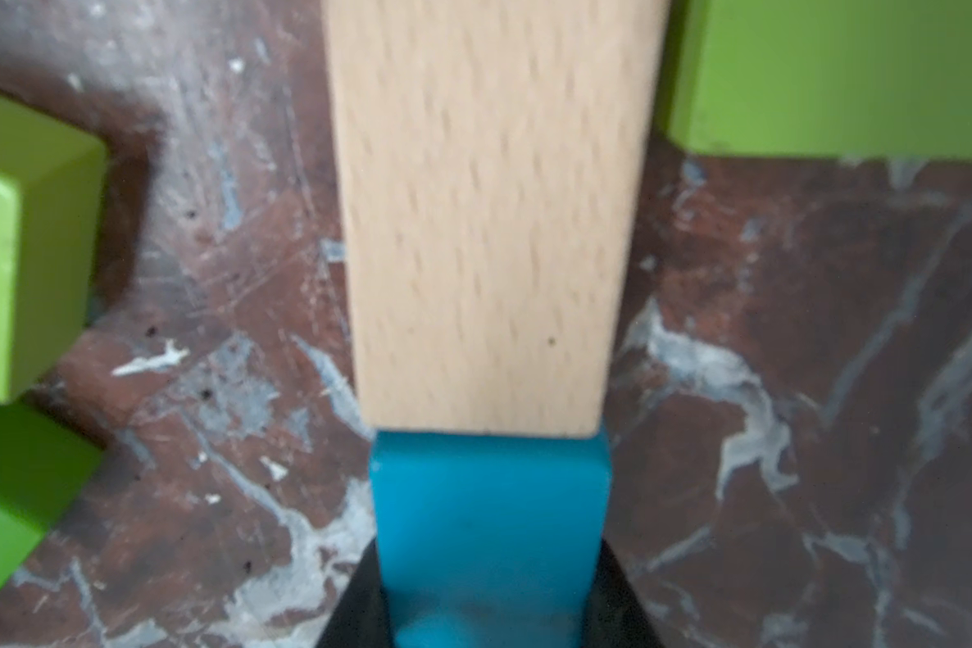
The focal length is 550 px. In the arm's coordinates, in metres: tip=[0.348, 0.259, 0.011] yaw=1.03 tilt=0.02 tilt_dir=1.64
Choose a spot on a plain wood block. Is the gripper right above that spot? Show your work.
Plain wood block: at (497, 105)
Where the gripper would land: (486, 557)
Offset right in the picture ≈ 0.000 m
Offset up in the picture ≈ 0.076 m
Picture right, in the arm's axes = (cos(yaw), sin(yaw)) = (cos(1.03), sin(1.03)) = (0.515, 0.857)
Picture up, in the arm's axes = (-sin(yaw), cos(yaw)) = (-0.857, 0.515)
Move = offset right · picture right + offset up · picture up = 0.000 · (0.515, 0.857) + 0.076 · (-0.857, 0.515) = (-0.065, 0.039) m
Goal = tip + move = (0.348, 0.259) + (-0.065, 0.039) = (0.283, 0.298) m
Length of the move = √((-0.065)² + 0.039²) = 0.076 m
Lined up (within 0.02 m)? 0.076 ≥ 0.02, so no
